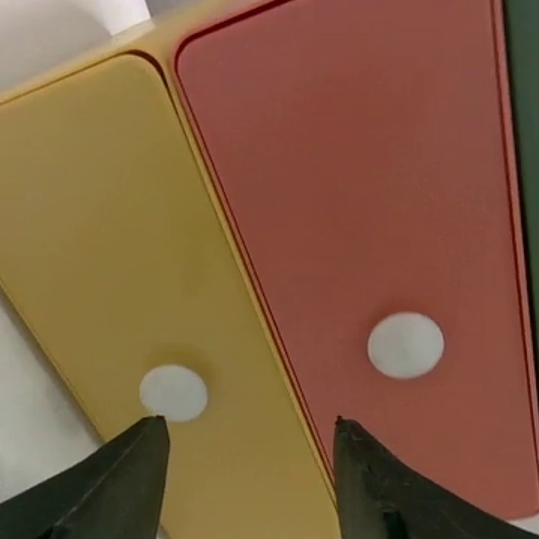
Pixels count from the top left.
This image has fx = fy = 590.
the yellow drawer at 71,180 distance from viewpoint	15 cm.
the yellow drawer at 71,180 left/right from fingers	Left 4 cm.
